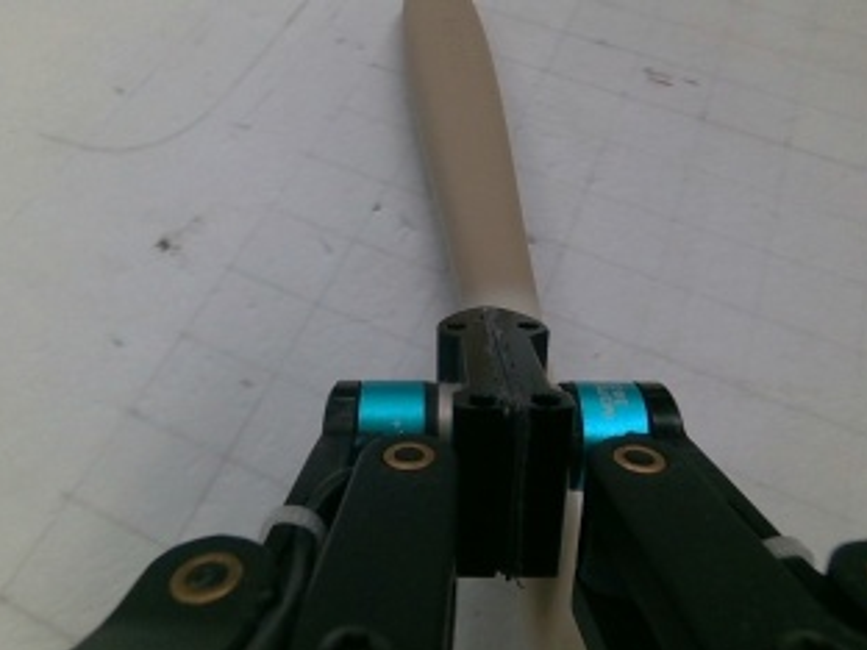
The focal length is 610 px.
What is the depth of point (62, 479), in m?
0.120
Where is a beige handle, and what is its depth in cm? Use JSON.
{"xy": [451, 62], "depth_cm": 16.5}
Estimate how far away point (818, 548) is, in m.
0.117
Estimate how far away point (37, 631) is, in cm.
10.7
